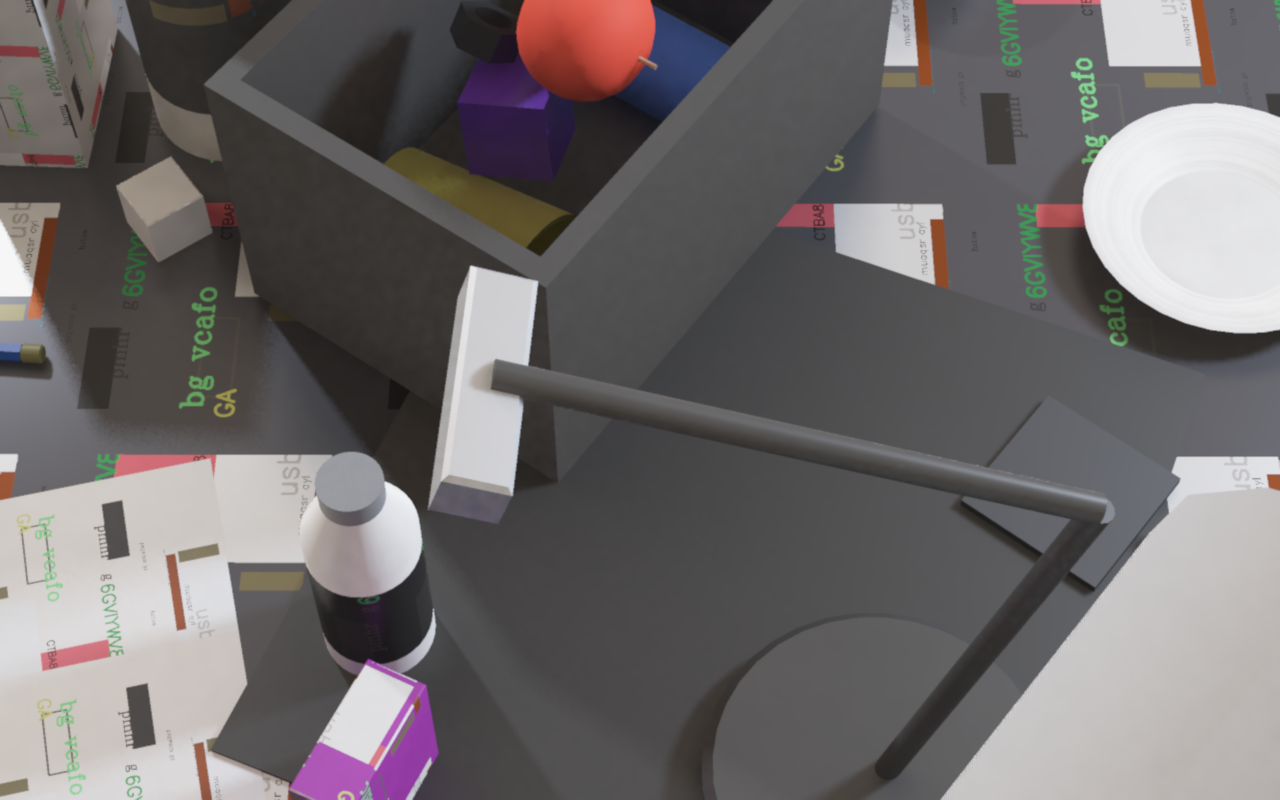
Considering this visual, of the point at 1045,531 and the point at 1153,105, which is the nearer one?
the point at 1045,531

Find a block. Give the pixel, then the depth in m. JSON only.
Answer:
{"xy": [164, 209], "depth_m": 1.241}

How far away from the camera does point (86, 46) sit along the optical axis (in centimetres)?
128.6

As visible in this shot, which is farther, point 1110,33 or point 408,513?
point 1110,33

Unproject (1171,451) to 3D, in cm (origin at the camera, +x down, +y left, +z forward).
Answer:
(2.6, -26.9, 119.6)

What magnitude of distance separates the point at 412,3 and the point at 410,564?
0.314m

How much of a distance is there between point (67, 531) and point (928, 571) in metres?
0.427

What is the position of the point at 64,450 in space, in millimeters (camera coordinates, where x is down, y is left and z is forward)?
(26, 292, 1201)

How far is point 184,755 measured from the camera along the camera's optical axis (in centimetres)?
111.1

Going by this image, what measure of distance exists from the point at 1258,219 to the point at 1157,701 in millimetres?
852

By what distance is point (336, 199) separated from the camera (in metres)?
1.108

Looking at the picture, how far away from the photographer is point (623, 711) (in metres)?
1.120

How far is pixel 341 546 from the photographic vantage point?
1.038m

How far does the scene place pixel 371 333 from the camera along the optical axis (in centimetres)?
119.5

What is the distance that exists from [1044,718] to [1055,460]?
71.7cm

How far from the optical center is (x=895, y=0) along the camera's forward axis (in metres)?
1.362

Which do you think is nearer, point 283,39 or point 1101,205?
point 283,39

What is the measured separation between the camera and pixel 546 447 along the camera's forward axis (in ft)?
3.823
